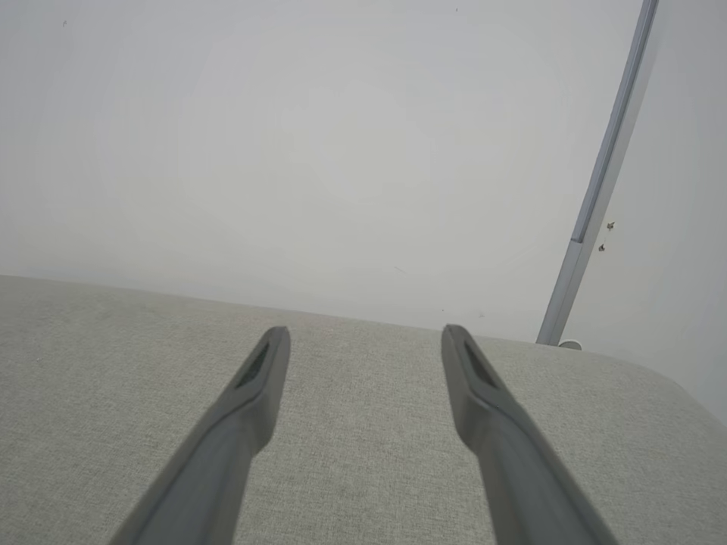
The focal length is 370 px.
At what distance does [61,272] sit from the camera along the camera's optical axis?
25.70 inches

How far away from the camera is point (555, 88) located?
503mm

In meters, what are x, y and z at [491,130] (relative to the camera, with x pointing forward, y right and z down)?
(0.528, 0.179, -0.199)

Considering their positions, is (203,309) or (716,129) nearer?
(203,309)

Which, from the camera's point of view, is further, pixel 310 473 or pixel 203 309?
pixel 203 309

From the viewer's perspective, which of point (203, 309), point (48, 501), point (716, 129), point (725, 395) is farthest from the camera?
point (725, 395)

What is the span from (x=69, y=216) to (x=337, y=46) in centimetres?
51.7

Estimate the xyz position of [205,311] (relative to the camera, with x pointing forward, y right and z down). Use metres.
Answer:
(0.444, -0.188, 0.047)

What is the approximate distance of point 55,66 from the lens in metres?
0.520

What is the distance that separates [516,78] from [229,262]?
0.510 meters

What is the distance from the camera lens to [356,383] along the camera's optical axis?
347 millimetres

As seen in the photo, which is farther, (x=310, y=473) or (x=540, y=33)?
(x=540, y=33)

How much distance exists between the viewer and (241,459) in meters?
0.075

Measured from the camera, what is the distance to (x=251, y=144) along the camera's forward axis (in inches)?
21.73

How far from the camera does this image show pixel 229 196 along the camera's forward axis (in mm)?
585

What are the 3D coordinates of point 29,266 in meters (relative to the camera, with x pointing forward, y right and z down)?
(0.655, -0.606, -0.012)

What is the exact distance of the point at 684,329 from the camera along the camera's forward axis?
26.41 inches

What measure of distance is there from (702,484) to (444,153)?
452 millimetres

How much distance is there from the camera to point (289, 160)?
55.8 centimetres

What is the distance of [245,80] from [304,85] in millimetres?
82

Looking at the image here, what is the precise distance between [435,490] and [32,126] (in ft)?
2.434

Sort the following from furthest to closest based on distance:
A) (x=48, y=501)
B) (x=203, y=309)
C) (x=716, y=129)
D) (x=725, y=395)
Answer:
(x=725, y=395) → (x=716, y=129) → (x=203, y=309) → (x=48, y=501)
